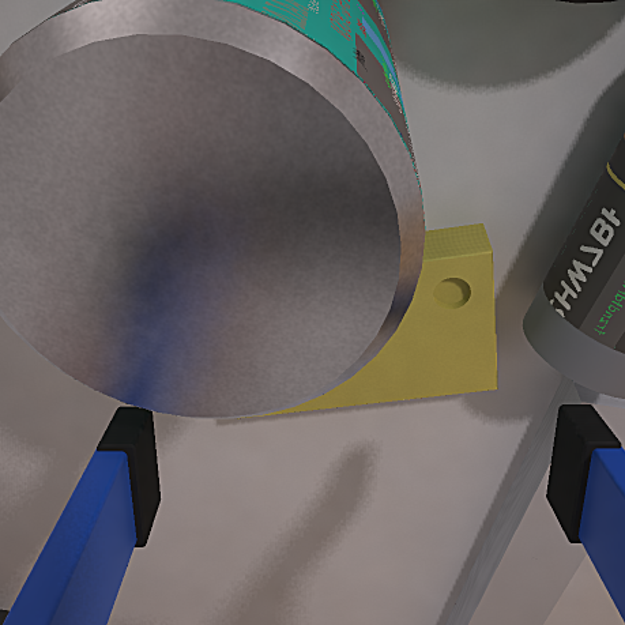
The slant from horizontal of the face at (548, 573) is 0 deg.
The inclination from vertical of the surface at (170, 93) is 90 deg.
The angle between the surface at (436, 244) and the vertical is 0 deg.
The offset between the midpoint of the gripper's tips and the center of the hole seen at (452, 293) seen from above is 31 mm.
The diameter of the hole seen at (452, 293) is 12 mm.
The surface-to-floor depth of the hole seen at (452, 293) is 3 mm.
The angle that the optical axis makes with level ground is 56 deg.
